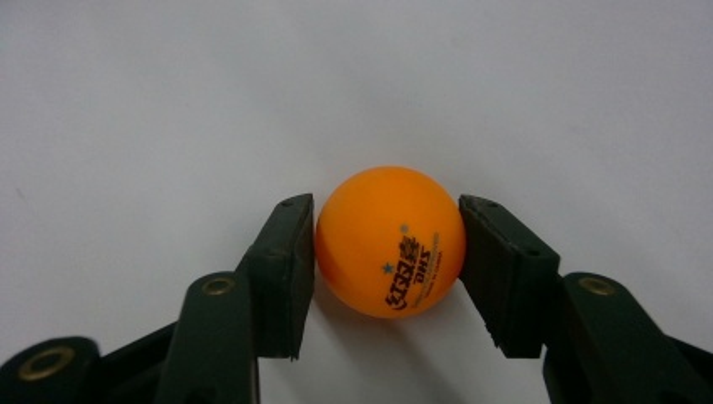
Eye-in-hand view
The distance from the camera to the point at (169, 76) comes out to 13.1 cm.
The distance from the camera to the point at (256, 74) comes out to 13.3 cm.
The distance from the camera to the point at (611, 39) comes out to 15.1 cm.
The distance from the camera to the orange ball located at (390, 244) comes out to 7.3 cm.
